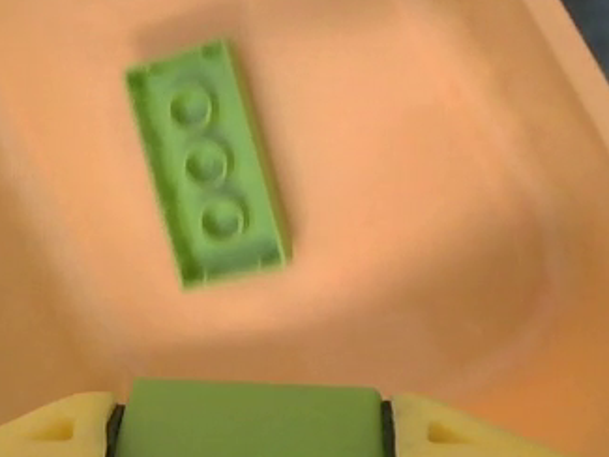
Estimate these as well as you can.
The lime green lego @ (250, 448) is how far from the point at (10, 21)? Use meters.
It's about 0.184 m.

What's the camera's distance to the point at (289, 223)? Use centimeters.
Roughly 21.0 cm from the viewpoint.

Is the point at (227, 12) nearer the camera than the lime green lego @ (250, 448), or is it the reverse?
Should be the lime green lego @ (250, 448).

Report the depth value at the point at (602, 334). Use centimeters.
I'd estimate 18.6 cm.

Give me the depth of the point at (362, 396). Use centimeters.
I'd estimate 8.7 cm.

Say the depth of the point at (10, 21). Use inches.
8.6 in.

